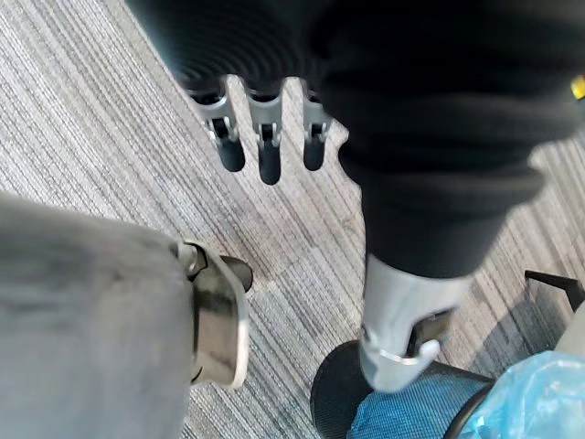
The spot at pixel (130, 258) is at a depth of 84 millimeters.
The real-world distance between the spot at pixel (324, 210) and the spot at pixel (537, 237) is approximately 638 millimeters.
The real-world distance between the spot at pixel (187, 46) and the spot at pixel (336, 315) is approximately 474 millimeters.
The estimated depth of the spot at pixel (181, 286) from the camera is 95 millimeters.
